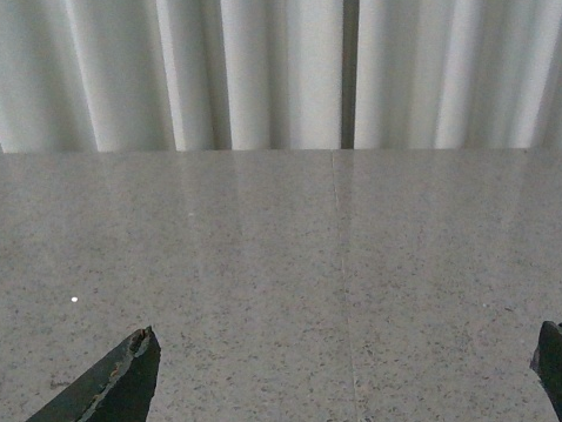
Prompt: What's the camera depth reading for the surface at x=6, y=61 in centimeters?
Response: 64.8 centimeters

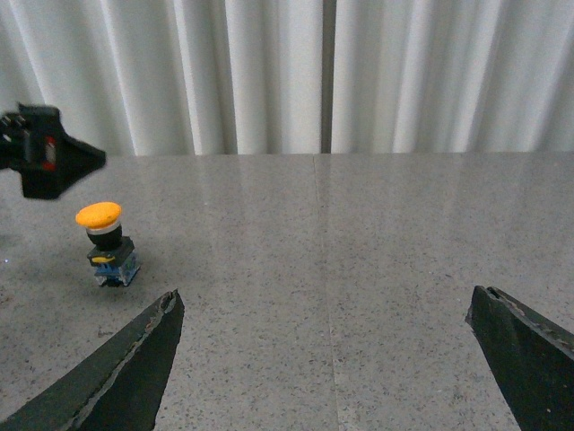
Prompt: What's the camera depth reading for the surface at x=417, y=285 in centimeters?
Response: 34.1 centimeters

